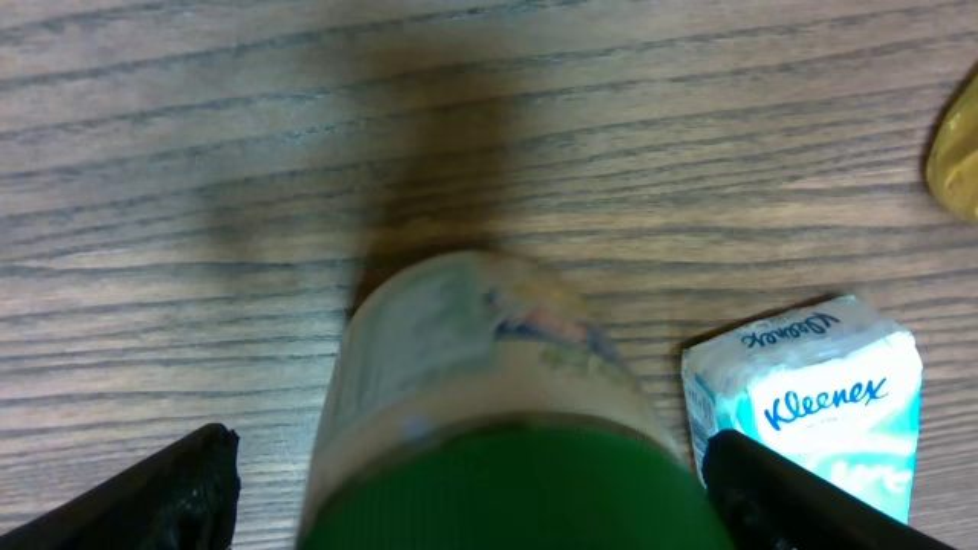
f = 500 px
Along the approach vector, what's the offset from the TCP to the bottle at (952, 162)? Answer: Measured along the approach axis, the fingertips are short of the bottle at (952, 162) by 5.1 centimeters.
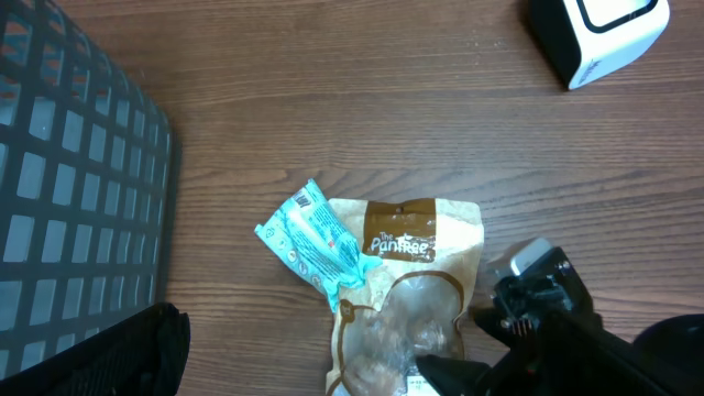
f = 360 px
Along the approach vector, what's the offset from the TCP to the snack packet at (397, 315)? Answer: Measured along the approach axis, the fingertips are short of the snack packet at (397, 315) by 17.3 centimeters.
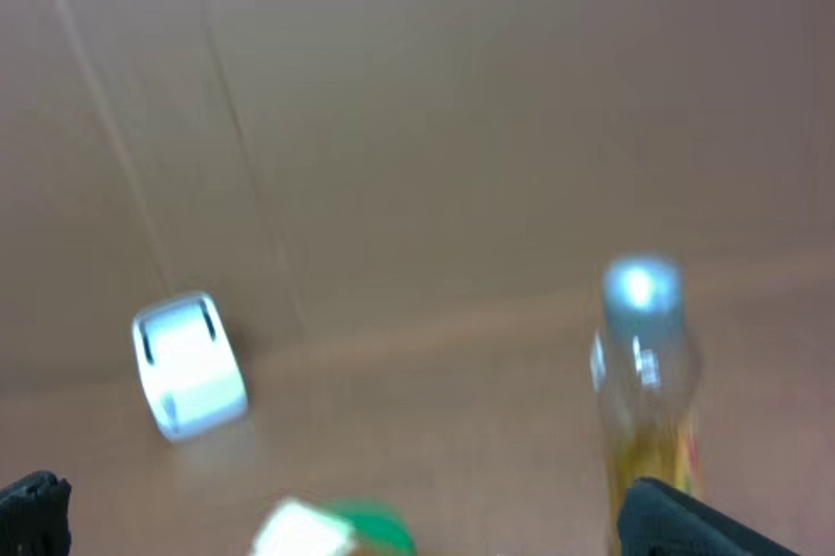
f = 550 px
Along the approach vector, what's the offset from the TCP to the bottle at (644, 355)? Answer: Measured along the approach axis, the fingertips are short of the bottle at (644, 355) by 12.9 centimeters.
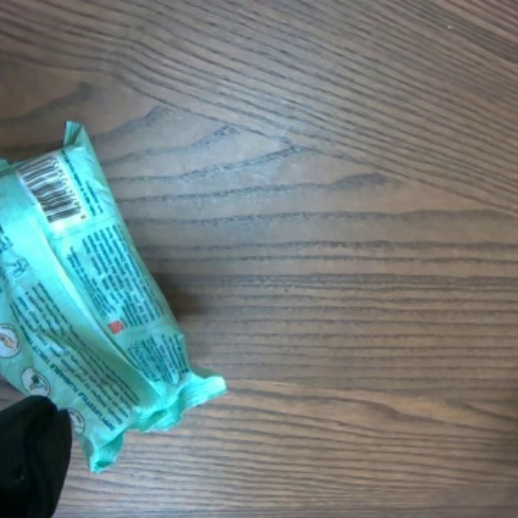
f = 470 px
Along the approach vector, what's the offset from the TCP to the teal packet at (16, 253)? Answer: Measured along the approach axis, the fingertips are short of the teal packet at (16, 253) by 7.8 centimeters.
